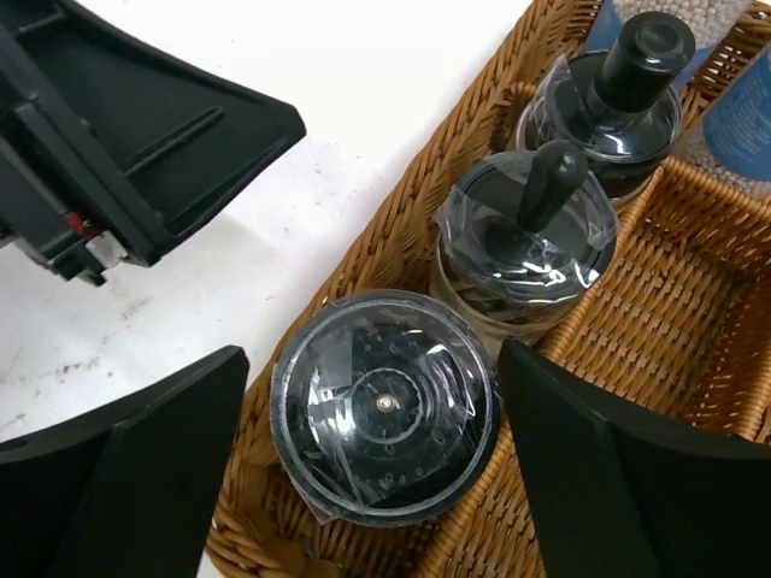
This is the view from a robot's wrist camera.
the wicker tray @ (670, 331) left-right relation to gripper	right
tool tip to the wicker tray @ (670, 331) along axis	7.3 centimeters
